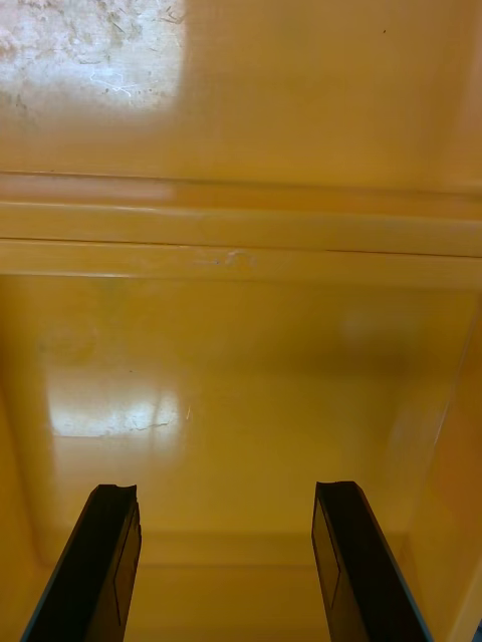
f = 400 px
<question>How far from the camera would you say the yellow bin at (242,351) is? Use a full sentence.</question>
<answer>Relative to the camera, the yellow bin at (242,351) sits at a depth of 24.9 cm.</answer>
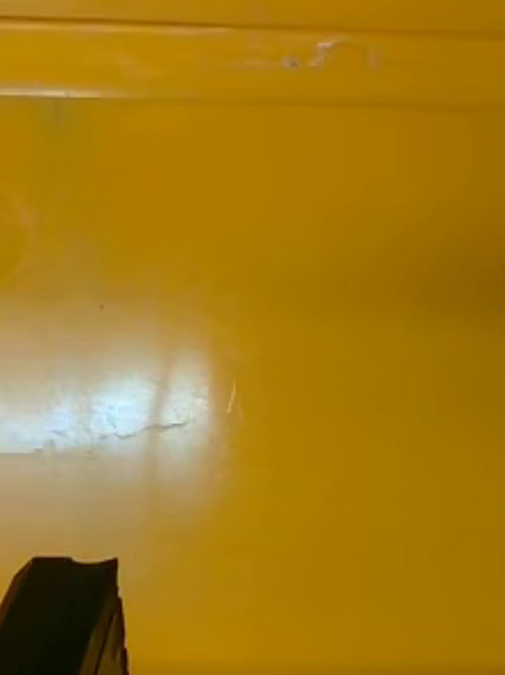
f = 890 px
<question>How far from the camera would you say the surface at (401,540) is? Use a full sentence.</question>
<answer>Relative to the camera, the surface at (401,540) sits at a depth of 30.6 cm.</answer>
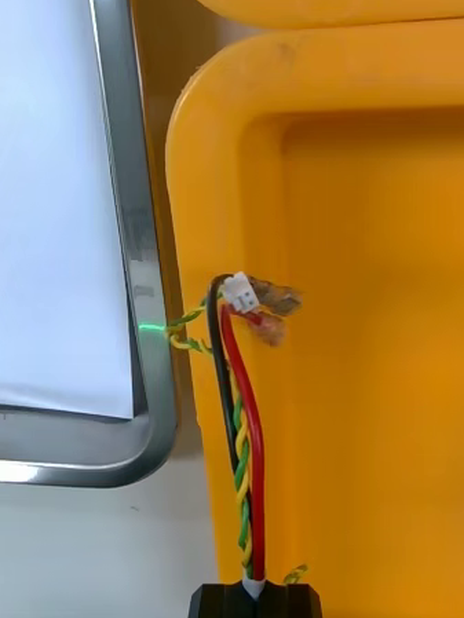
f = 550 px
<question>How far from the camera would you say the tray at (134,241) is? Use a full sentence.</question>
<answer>Relative to the camera, the tray at (134,241) sits at a depth of 17.3 cm.</answer>
